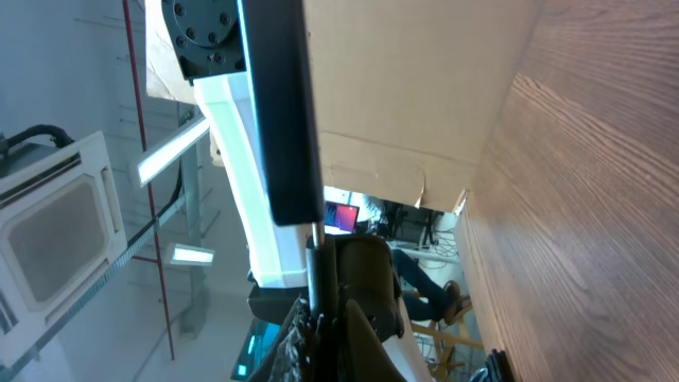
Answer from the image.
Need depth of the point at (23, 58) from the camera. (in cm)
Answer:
234.2 cm
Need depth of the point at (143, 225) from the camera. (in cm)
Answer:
367.4 cm
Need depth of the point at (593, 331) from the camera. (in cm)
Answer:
37.1 cm
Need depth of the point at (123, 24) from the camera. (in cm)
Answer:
315.7 cm
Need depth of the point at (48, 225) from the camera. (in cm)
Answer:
204.0 cm
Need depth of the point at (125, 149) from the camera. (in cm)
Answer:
338.8 cm
